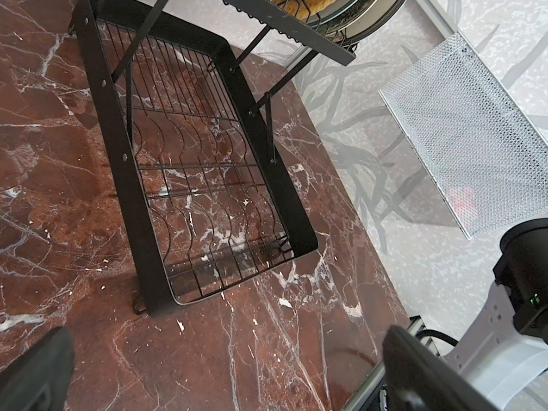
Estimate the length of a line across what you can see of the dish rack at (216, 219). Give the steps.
True span ~ 33.9 cm
Edge pixels: (98, 116), (354, 57)
Span in the image = sqrt((354 - 98)**2 + (116 - 57)**2) = 263 px
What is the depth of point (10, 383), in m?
0.072
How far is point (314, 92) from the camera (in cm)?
95.9
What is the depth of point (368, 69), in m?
0.847
